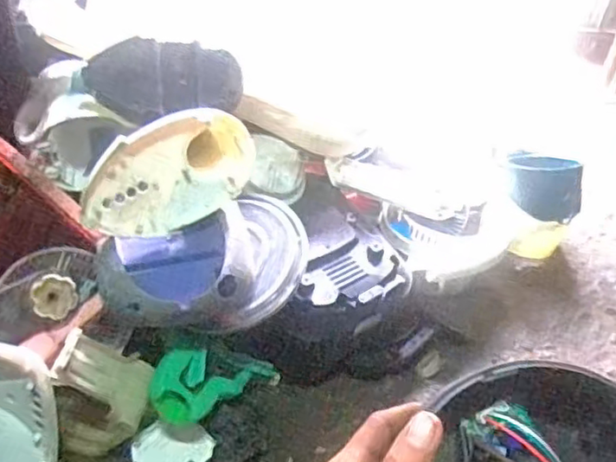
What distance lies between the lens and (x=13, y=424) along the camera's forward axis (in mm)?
848

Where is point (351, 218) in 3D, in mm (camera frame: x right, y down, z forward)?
(73, -21, 1047)

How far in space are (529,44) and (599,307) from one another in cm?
106.5

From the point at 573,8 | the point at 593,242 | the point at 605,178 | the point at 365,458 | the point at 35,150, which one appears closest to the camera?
the point at 365,458

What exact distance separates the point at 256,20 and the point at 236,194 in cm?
96.1

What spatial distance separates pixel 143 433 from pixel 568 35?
1.707 m

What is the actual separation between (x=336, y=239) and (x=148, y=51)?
40.7 centimetres

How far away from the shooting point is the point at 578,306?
1.214m

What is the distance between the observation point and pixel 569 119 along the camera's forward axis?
1.708 meters

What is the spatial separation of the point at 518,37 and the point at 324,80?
0.742 meters

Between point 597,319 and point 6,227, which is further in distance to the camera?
point 597,319

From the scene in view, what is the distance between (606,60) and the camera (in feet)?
5.953

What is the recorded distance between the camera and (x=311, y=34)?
1.798 m

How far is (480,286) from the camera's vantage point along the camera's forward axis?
3.991ft

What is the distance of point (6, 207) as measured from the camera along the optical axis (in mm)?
929

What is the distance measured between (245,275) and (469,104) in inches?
43.10

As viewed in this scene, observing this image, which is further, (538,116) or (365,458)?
(538,116)

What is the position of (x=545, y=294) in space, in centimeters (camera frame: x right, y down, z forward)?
(46.7, 12.5, 123.7)

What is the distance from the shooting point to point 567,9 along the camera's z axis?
191.4cm

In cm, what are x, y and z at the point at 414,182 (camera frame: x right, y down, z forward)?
(20.5, -9.2, 120.6)

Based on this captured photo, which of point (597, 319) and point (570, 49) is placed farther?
point (570, 49)

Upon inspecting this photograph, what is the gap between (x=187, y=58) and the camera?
946mm

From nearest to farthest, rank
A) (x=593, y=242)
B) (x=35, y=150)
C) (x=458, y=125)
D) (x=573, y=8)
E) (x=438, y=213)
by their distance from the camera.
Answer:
(x=35, y=150), (x=438, y=213), (x=593, y=242), (x=458, y=125), (x=573, y=8)
